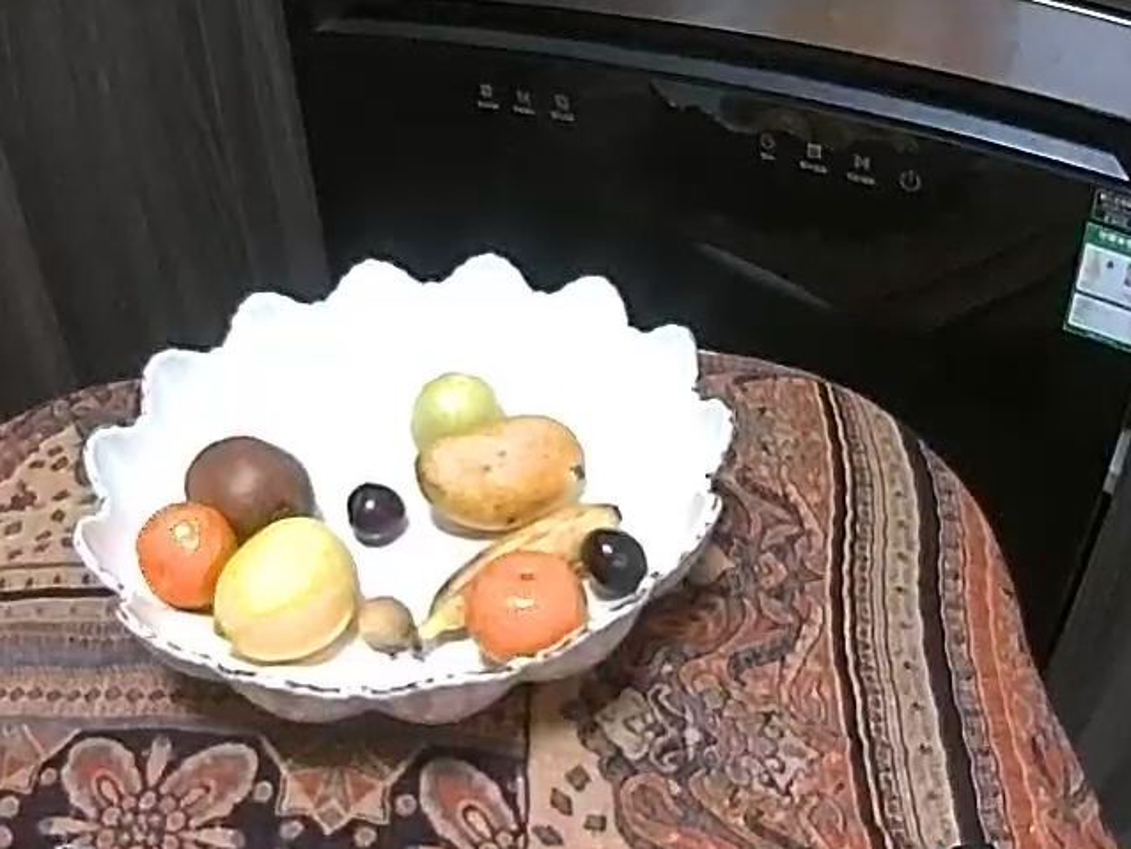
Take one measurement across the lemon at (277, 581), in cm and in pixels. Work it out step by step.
True size ≈ 5.4 cm
Edges: (247, 541), (327, 647)
Apparent size = √((327 - 247)² + (647 - 541)²) = 133 px
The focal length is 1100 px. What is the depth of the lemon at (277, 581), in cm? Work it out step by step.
Depth = focal length × true size / apparent size = 1100 × 5.4 / 133 = 44.7 cm
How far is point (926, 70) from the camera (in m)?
0.488
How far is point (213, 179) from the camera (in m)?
0.764
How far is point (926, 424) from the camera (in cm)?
62.6
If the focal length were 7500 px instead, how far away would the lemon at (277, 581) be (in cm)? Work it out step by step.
Depth = focal length × true size / apparent size = 7500 × 5.4 / 133 = 304.5 cm
